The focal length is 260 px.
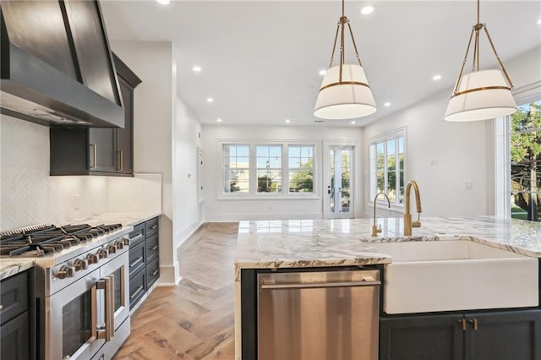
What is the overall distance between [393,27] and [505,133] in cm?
254

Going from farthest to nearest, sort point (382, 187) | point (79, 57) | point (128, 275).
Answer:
point (382, 187)
point (128, 275)
point (79, 57)

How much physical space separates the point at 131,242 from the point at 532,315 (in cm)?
278

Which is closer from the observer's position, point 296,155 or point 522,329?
point 522,329

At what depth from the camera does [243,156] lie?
25.6 feet

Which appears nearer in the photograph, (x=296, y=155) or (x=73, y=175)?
(x=73, y=175)

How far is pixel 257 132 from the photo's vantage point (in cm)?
773

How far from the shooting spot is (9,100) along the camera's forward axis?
1.40 meters

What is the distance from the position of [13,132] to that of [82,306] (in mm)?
1299

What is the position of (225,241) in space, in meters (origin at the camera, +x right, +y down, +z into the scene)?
(-0.92, 1.25, 5.30)

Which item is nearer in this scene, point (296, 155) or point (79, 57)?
point (79, 57)

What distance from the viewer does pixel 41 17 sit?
134 cm

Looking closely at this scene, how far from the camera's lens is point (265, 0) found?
93.4 inches

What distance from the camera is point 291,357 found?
120 cm

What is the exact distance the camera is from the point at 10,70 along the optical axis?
104 cm

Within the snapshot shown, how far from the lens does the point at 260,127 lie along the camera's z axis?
305 inches

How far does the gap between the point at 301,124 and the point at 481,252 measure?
21.1 feet

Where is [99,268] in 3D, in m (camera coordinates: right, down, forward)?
(-1.09, 0.56, 1.67)

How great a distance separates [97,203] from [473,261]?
10.6 feet

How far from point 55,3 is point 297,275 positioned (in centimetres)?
199

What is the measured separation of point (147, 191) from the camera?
3.09 m

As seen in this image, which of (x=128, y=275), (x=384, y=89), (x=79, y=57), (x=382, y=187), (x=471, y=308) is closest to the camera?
(x=471, y=308)

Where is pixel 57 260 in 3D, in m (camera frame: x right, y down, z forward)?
(-1.05, 0.40, 1.29)
